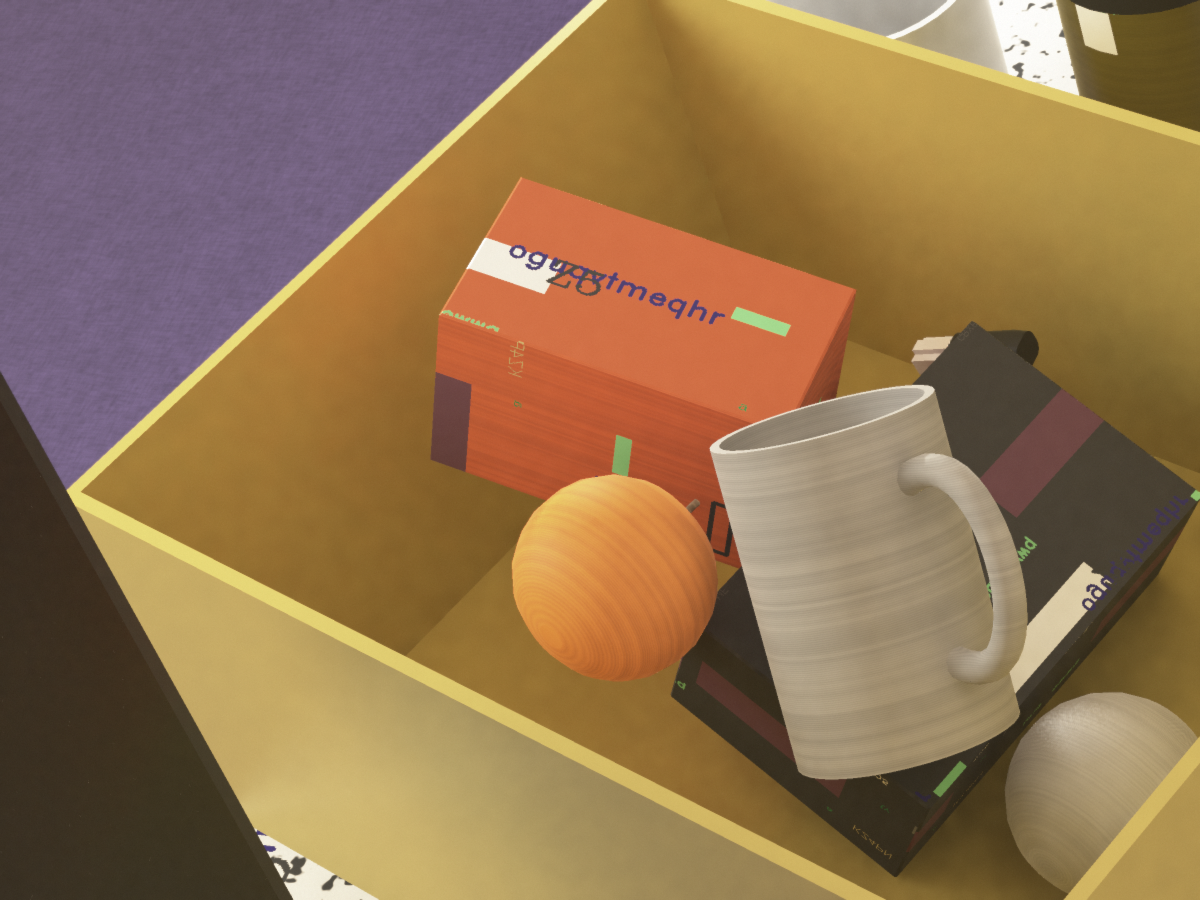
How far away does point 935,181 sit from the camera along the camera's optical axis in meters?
1.233

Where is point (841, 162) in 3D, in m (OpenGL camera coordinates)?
(0.088, 0.104, -1.266)

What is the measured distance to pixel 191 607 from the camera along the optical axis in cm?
113.9

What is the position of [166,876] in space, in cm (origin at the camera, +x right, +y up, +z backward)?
(-12.4, -12.2, -99.6)

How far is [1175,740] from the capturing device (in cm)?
109.1

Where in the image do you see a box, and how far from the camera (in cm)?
[623,352], 113.6 cm

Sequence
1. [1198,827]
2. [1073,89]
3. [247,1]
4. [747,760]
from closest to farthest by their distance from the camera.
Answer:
1. [1198,827]
2. [747,760]
3. [1073,89]
4. [247,1]

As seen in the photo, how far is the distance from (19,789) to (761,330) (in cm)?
33.9

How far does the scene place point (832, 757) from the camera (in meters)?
1.053

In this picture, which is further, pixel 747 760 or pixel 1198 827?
pixel 747 760

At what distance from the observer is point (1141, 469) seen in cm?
116.6

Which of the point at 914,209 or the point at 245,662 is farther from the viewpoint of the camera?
the point at 914,209

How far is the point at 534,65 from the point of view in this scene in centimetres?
124.9

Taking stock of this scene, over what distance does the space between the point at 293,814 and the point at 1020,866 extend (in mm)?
256

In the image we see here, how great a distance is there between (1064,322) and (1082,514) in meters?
0.107

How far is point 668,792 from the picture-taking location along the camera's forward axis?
3.229 ft

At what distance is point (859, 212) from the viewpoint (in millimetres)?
1281

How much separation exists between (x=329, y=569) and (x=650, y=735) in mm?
130
